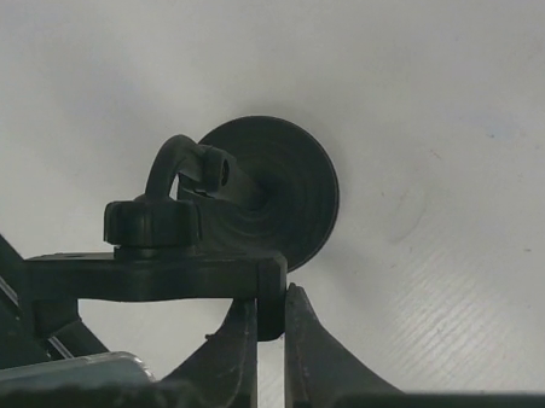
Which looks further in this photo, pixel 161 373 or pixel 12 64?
pixel 12 64

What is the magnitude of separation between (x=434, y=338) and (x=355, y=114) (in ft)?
0.523

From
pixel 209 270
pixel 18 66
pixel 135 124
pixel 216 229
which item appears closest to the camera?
pixel 209 270

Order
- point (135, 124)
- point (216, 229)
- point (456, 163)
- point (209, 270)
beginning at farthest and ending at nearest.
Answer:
point (135, 124)
point (216, 229)
point (456, 163)
point (209, 270)

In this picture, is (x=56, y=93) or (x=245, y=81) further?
(x=56, y=93)

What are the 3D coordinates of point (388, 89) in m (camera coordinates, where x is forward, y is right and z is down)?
(0.324, 0.078, -0.077)

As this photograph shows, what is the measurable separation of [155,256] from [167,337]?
9.10 inches

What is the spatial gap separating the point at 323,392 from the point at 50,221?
35.4cm

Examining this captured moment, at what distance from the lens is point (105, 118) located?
368mm

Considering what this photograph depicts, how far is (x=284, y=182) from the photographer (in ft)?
1.063

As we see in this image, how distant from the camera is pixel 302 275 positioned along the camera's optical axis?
1.066 feet

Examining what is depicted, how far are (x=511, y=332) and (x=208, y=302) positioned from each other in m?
0.205

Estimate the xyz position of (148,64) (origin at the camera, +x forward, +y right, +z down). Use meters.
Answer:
(0.364, -0.094, -0.104)

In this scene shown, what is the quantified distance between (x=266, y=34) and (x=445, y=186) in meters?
0.165

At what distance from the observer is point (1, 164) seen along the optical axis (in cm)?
38.6

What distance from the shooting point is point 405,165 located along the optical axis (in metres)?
0.317

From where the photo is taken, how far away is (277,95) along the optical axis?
34.0 centimetres

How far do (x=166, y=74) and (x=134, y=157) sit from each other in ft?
0.218

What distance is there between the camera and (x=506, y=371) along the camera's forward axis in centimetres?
29.1

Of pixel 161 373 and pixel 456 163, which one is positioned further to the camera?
pixel 161 373

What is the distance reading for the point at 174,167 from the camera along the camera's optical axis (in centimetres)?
14.6

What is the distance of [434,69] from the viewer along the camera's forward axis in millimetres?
319

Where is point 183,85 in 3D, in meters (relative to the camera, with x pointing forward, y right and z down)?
(0.357, -0.066, -0.087)
